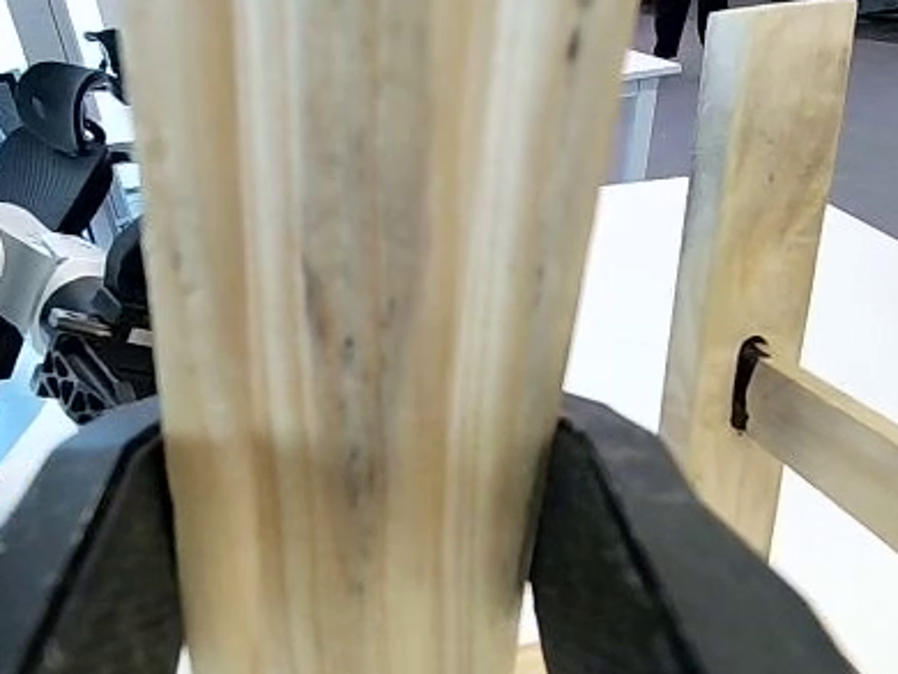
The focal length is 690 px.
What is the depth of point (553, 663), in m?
0.079
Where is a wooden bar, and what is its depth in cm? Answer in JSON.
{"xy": [777, 60], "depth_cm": 16.5}
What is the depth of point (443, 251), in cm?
6.8
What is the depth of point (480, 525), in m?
0.079
